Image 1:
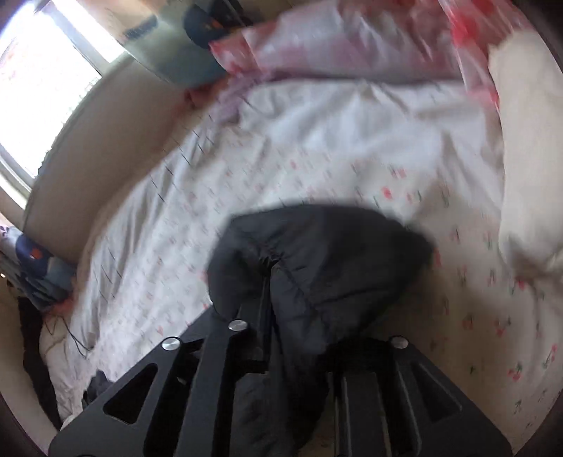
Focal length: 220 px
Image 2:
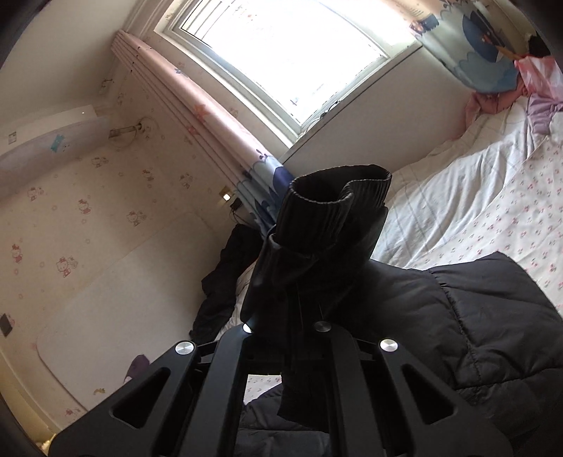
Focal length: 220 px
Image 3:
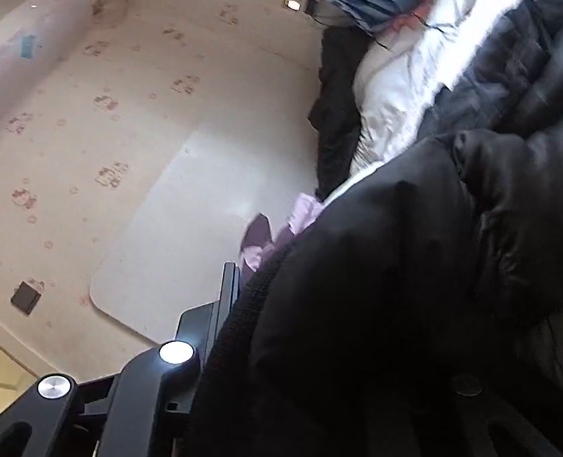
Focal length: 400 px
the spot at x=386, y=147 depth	43.0 in
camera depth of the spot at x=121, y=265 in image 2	35.0 in
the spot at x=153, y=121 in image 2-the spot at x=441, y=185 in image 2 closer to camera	The spot at x=441, y=185 in image 2
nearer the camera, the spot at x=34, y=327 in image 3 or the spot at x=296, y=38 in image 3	The spot at x=34, y=327 in image 3
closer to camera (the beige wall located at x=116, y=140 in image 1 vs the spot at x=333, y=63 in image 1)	The spot at x=333, y=63 in image 1
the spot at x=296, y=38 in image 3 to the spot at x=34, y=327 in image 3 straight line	60.2 in
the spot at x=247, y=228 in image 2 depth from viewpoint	43.3 in
